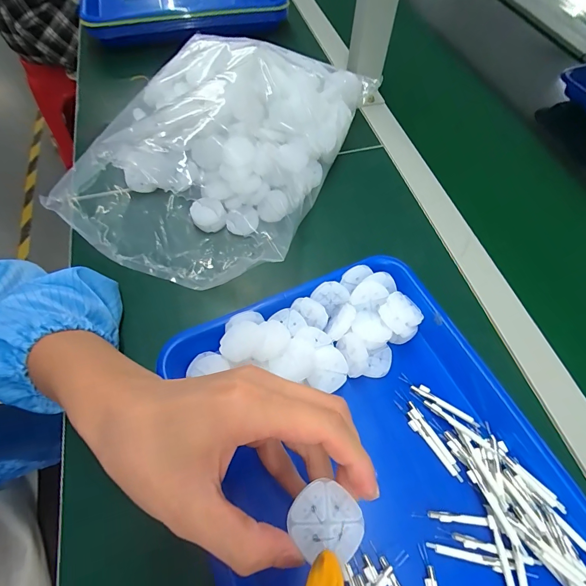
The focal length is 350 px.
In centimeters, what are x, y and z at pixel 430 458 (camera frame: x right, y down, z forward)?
(10.8, 12.9, 27.0)

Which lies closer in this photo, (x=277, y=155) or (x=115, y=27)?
(x=277, y=155)

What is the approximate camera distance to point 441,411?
283 millimetres

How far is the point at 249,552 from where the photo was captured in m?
0.161

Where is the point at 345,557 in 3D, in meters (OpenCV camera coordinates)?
(0.025, 0.127, 0.166)

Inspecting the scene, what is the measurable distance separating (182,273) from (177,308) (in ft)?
0.120

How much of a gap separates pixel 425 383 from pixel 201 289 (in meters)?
0.228

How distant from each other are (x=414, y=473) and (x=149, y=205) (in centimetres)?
38.7

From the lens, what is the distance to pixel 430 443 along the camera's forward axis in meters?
0.274

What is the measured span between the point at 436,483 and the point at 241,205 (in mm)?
320

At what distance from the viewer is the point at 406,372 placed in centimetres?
30.1

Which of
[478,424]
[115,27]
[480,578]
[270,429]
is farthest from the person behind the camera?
[115,27]

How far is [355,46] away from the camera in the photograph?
0.484 meters

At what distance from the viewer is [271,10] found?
1.925 ft

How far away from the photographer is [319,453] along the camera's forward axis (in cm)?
19.7

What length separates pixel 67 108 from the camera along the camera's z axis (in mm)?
1252

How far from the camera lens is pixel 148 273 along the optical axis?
14.18 inches

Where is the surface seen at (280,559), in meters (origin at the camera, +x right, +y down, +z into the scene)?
(-0.006, 0.125, 0.162)

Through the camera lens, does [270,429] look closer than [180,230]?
Yes

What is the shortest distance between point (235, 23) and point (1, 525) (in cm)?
75.4

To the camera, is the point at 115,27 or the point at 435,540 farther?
the point at 115,27

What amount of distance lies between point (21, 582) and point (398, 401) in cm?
37.4

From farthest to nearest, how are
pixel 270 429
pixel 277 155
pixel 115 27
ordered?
pixel 115 27, pixel 277 155, pixel 270 429
